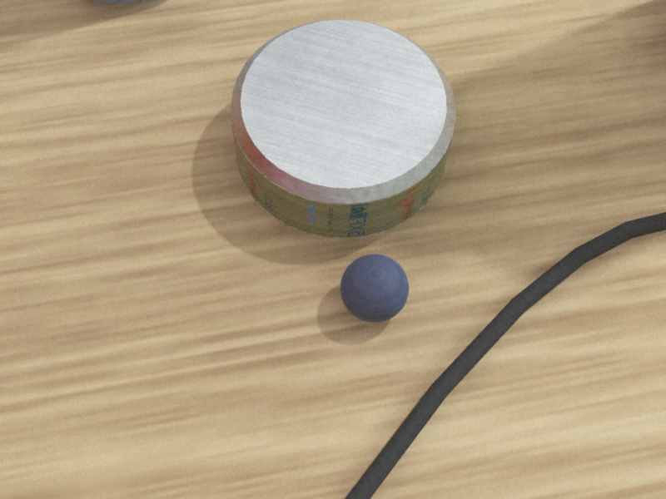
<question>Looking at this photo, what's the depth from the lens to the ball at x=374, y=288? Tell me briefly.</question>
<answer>Somewhere near 32.2 centimetres.</answer>
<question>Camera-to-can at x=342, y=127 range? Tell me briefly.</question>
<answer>Around 33.9 centimetres.</answer>
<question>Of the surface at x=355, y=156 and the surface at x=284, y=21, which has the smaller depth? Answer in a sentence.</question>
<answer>The closer one is the surface at x=355, y=156.</answer>
